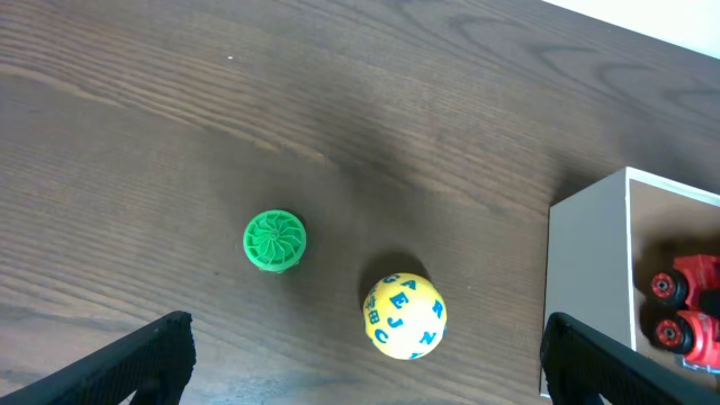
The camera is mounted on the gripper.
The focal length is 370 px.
Question: Side of the yellow letter ball with respect to the end effector: left or right?
Answer: right

Question: Teleop check — nudging the hand 300mm forward, would it still be short of the yellow letter ball? Yes or no?
Answer: no

Question: gripper has to go right for the green round toy? Yes or no?
Answer: no

Question: Approach-axis distance from fingertips to the green round toy, please.
Answer: 188mm

